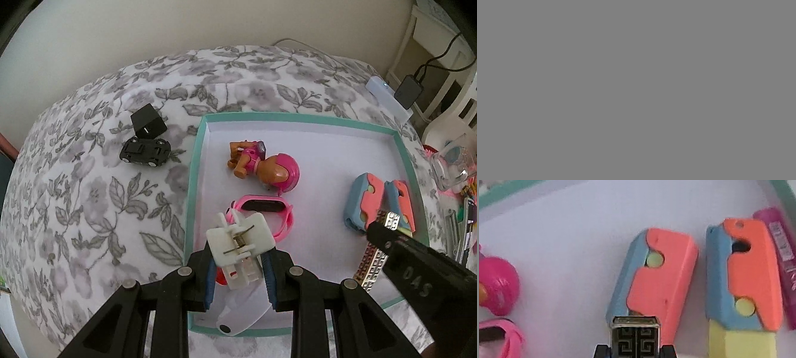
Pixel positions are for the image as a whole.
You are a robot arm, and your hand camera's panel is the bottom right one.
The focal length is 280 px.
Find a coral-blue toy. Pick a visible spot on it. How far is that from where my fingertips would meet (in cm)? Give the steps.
Where the fingertips would meet: at (633, 356), depth ≈ 12.9 cm
Coral-blue toy: at (656, 278), depth ≈ 15.9 cm
Ahead = object depth − fingertip depth = 15.9 − 12.9 = 3.0 cm
Right of the fingertips ≈ 1.3 cm
Down from the fingertips ≈ -3.7 cm
Straight-line distance = √(ahead² + right² + down²) = √(3.0² + 1.3² + (-3.7)²) = 4.9 cm
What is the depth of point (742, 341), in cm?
12.7
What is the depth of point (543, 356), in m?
0.182
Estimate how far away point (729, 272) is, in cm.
14.3
